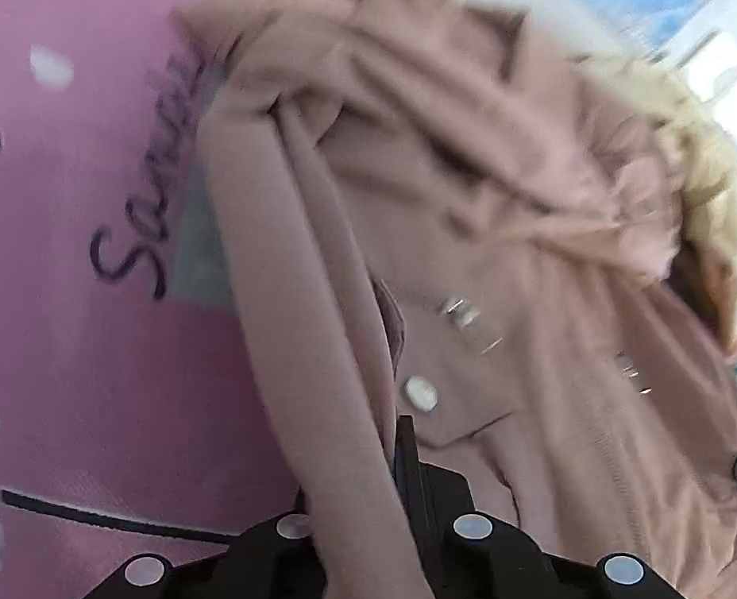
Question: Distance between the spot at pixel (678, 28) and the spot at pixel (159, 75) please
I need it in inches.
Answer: approx 22.5 inches

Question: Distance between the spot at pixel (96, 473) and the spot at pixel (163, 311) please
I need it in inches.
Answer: approx 2.7 inches

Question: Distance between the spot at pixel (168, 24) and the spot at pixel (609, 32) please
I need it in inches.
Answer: approx 18.6 inches

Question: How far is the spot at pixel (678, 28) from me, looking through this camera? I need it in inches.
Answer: I'd say 17.3 inches.

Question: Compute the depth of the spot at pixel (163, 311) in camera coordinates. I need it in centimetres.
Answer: 17.6 centimetres.

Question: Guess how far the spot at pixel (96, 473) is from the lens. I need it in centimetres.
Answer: Around 13.2 centimetres.

